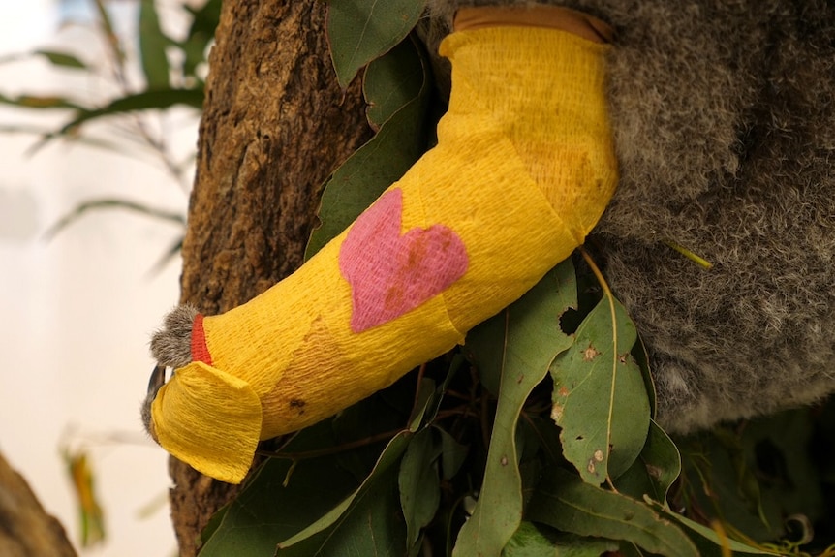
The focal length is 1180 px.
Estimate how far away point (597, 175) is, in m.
0.387
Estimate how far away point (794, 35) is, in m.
0.376
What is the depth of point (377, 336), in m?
0.388
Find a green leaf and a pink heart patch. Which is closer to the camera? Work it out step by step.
Green leaf: pixel (373, 165), depth: about 44.7 cm
Pink heart patch: pixel (396, 263), depth: about 38.6 cm
Compare the depths: 38.6 < 44.7
Answer: pink heart patch
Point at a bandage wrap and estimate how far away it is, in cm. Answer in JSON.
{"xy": [412, 252], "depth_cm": 38.4}
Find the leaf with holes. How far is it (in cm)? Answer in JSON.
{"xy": [602, 396], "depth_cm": 41.3}
